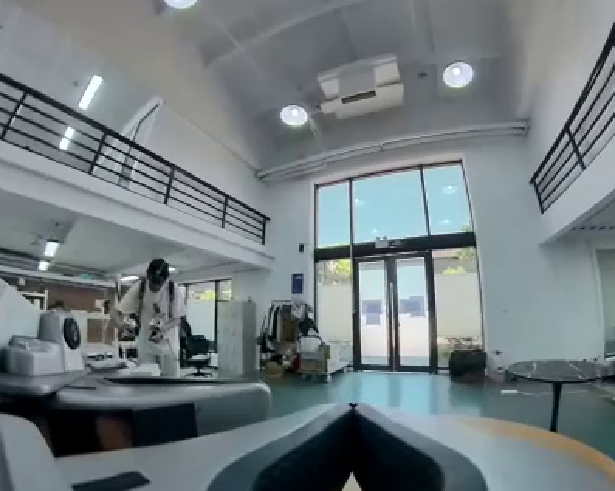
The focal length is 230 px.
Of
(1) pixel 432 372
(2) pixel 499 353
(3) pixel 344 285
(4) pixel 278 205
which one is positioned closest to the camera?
(2) pixel 499 353

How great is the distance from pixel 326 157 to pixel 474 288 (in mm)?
4072

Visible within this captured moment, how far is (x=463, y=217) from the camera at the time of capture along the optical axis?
3.96 metres

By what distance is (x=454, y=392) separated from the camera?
240.2 centimetres

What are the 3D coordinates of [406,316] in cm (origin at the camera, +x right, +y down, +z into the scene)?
(187.8, 133.4, 403.1)

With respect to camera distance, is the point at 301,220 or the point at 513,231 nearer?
the point at 513,231

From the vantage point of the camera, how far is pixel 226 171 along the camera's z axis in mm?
5158

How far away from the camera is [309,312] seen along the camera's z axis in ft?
15.29

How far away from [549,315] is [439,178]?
11.148ft

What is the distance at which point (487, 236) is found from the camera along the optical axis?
11.346 ft

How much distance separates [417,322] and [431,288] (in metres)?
0.71

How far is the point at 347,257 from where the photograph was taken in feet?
16.16

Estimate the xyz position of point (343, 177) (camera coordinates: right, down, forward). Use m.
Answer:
(0.797, -1.610, 5.470)

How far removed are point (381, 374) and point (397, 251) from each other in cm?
243.0

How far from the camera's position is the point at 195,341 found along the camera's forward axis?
517.3 centimetres

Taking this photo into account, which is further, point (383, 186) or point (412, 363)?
point (383, 186)

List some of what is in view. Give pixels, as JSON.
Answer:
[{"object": "orange tabletop", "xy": [572, 448]}]

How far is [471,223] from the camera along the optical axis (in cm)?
382.7
